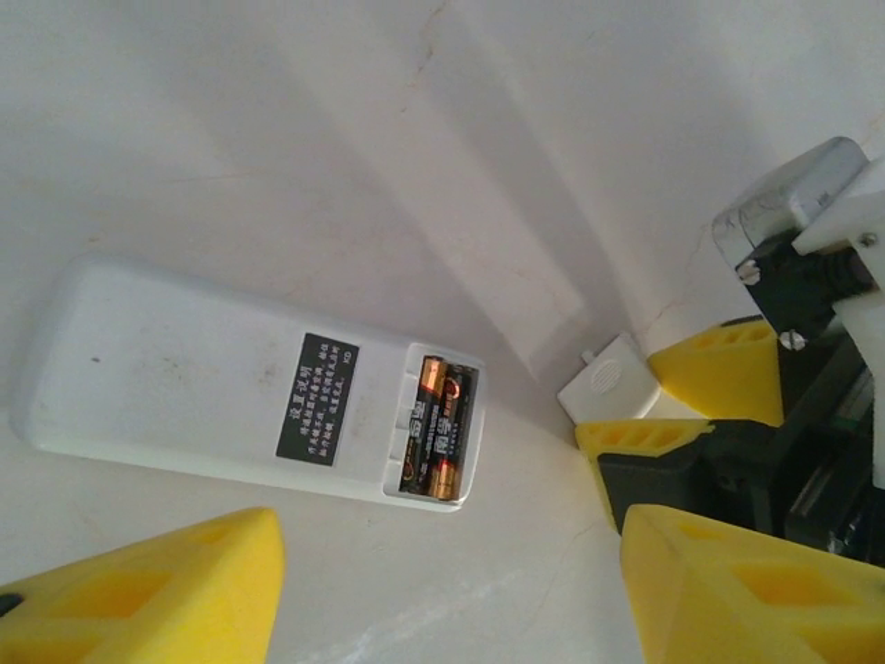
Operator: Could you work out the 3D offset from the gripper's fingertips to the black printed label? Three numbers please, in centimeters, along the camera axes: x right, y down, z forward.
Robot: (-3.7, -2.5, 7.0)
